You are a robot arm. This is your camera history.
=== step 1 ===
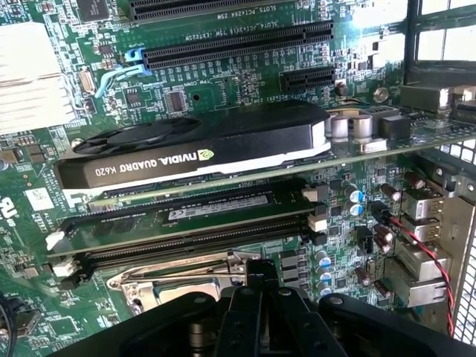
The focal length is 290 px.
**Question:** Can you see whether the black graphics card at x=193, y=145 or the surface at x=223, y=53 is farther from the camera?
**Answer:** the surface at x=223, y=53

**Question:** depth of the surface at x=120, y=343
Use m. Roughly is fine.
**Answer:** 0.08 m

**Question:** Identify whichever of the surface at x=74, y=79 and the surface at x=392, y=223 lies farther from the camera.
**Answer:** the surface at x=392, y=223

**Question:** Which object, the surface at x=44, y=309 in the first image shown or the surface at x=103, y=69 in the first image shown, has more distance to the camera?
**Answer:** the surface at x=44, y=309 in the first image shown

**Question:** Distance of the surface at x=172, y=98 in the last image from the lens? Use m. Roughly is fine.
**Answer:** 0.15 m

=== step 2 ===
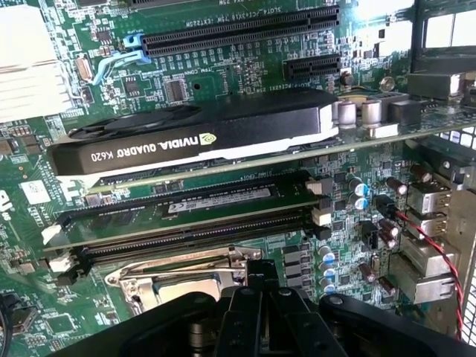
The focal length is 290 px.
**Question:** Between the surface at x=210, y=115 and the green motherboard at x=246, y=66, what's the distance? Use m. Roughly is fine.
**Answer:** 0.06 m

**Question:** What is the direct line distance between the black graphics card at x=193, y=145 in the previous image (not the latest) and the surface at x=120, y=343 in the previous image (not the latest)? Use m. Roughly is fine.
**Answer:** 0.06 m

